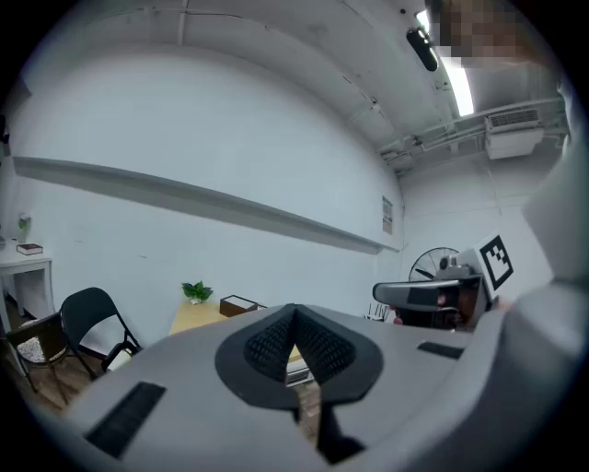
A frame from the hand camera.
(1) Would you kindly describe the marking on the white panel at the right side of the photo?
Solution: It has a black and white square pattern made of blocky shapes, like a printed coded tag.
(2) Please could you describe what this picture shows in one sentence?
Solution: It is a wide fisheye view from a gripper in a white-walled room, with chairs and tables, a green plant, a fan and a bright ceiling light.
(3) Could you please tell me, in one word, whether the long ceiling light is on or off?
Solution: On
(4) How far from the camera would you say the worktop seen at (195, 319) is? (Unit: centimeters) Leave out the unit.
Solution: 61.2
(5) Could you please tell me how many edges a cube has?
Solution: Twelve edges
